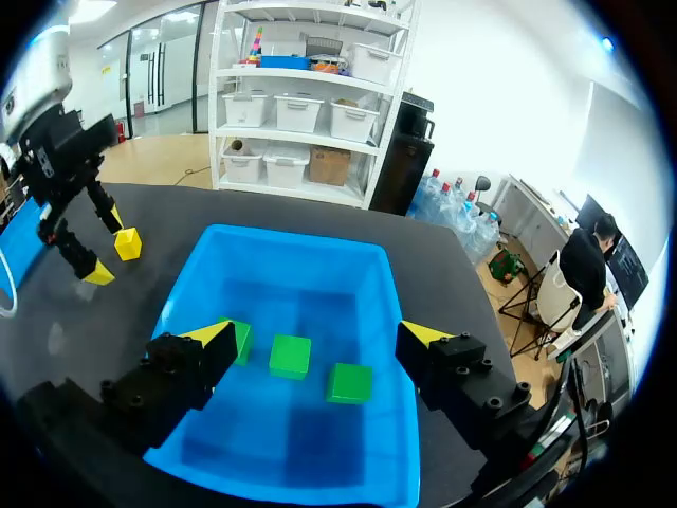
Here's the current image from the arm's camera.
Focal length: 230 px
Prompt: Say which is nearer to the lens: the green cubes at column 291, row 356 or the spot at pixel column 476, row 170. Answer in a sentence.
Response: The green cubes at column 291, row 356 are closer to the camera.

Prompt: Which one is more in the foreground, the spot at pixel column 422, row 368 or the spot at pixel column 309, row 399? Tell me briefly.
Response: The spot at pixel column 422, row 368, it seems.

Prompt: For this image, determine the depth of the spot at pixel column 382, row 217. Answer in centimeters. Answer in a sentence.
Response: It's 38.3 centimetres away.

